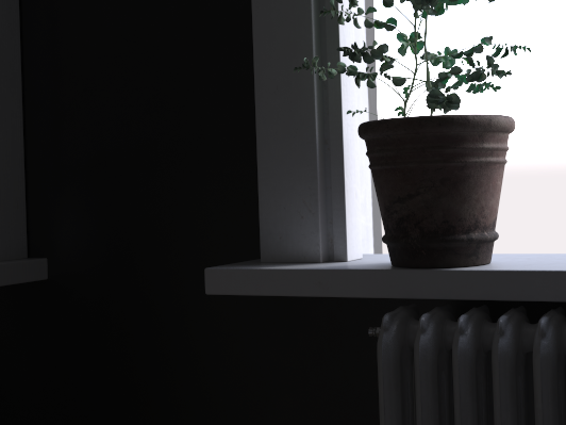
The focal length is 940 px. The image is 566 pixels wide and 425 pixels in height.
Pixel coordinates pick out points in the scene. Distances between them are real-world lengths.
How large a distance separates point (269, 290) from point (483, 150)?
24.6 inches

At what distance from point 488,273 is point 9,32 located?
1.77 metres

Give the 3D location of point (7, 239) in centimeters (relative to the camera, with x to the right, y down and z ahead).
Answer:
(-86, 8, 300)

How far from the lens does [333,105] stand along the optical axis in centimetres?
242

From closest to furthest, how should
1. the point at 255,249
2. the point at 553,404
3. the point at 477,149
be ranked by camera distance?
1. the point at 553,404
2. the point at 477,149
3. the point at 255,249

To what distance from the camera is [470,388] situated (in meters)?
2.01

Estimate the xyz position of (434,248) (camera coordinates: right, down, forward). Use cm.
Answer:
(34, 8, 212)

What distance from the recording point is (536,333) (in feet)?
6.41

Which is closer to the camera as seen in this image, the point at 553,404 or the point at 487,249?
the point at 553,404

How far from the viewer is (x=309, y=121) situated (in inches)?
95.5

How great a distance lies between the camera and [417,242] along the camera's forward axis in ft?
6.97

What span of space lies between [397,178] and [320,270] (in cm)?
30

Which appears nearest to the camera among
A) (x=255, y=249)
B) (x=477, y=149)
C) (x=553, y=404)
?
(x=553, y=404)

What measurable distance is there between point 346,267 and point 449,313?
27 cm

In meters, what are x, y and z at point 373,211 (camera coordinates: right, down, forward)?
(0.27, 0.00, 2.81)

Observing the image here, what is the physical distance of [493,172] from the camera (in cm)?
213

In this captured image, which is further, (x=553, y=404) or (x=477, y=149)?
(x=477, y=149)

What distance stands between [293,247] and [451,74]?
25.1 inches

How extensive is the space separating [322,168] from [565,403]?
2.77 feet

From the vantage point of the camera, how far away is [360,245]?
8.19ft

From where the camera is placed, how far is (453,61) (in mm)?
2394

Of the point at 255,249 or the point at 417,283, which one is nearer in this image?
the point at 417,283

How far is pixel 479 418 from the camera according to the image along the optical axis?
2.10 m
